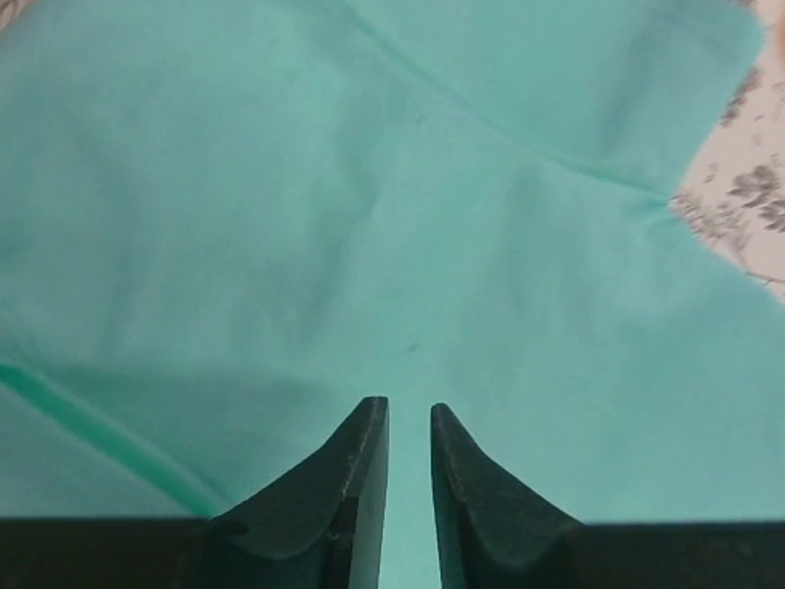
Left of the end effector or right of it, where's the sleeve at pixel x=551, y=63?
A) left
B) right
B
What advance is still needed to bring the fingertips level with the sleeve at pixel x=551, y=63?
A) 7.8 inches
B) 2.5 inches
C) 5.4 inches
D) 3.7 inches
C
